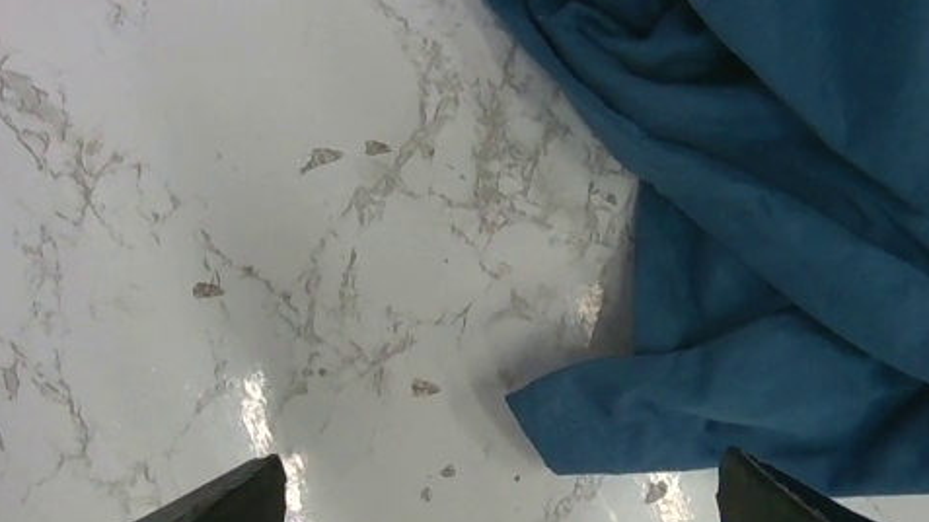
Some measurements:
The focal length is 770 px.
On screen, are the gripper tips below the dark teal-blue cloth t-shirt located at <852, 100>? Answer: Yes.
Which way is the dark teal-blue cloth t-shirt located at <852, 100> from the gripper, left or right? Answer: Right, as far as I can tell.
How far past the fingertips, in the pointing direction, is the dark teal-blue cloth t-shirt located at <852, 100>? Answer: About 4.5 inches.
